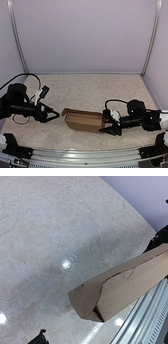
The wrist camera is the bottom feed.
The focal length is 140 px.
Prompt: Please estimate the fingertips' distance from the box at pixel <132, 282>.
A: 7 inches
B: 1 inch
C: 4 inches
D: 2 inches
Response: C

